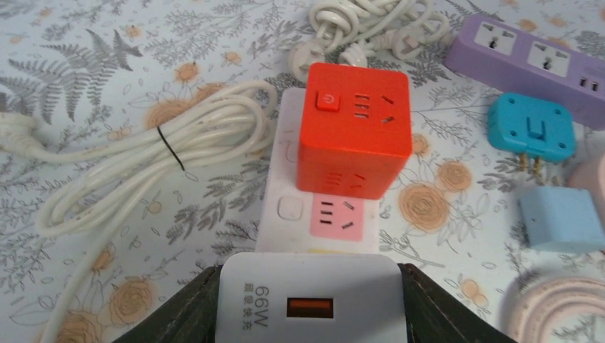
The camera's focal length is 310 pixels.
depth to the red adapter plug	16.3 centimeters.
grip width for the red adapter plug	5.8 centimeters.
